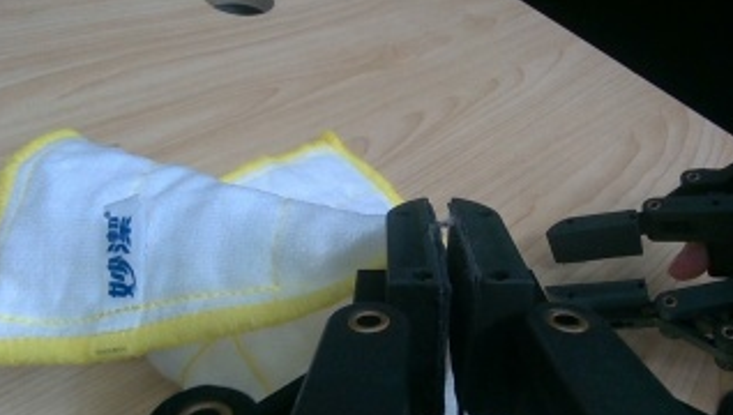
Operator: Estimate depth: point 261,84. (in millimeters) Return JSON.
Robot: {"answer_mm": 311}
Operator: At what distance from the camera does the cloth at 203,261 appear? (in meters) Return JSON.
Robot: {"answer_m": 0.130}
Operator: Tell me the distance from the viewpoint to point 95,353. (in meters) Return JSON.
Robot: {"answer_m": 0.135}
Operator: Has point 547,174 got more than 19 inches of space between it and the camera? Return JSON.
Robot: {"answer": false}
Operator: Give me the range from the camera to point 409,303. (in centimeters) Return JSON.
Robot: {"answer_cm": 7.8}
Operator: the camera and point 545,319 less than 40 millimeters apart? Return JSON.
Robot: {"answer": false}
